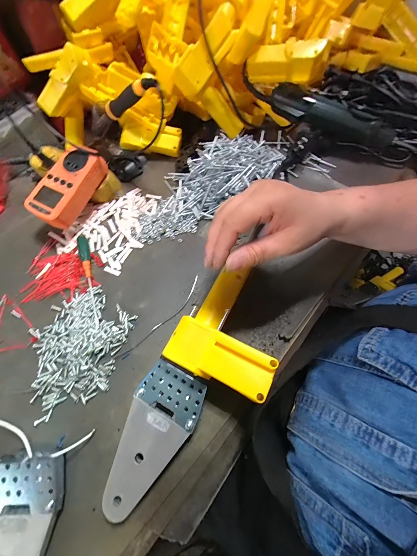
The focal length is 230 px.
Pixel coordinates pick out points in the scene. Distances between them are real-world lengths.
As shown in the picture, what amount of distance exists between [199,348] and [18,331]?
25.8 centimetres

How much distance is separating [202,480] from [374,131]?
0.584 m

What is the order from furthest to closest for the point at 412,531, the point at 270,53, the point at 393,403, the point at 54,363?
the point at 270,53, the point at 54,363, the point at 393,403, the point at 412,531

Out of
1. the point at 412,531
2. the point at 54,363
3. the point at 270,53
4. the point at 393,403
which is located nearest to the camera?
the point at 412,531

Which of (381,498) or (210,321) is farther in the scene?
(210,321)

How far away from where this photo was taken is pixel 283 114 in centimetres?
41.9

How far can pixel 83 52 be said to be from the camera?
373mm

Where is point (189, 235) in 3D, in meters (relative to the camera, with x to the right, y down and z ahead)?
(-0.030, -0.068, 0.365)

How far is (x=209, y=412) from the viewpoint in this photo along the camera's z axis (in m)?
0.253

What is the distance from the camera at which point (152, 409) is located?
235 mm

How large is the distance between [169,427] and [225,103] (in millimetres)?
497

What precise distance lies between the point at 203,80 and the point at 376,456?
524 mm

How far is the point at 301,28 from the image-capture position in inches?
18.64

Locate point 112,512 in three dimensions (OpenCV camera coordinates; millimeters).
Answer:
(-86, 210, 206)

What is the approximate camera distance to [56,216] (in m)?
0.332

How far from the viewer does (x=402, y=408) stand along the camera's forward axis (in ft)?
0.538

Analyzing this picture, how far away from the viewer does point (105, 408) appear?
0.260 meters

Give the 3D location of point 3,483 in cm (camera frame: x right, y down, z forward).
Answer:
(-19.2, 19.2, 21.5)

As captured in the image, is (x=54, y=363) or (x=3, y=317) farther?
(x=3, y=317)

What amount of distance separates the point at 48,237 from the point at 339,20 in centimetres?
70.5

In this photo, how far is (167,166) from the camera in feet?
1.453

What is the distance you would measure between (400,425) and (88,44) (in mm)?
685

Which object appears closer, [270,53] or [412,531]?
[412,531]
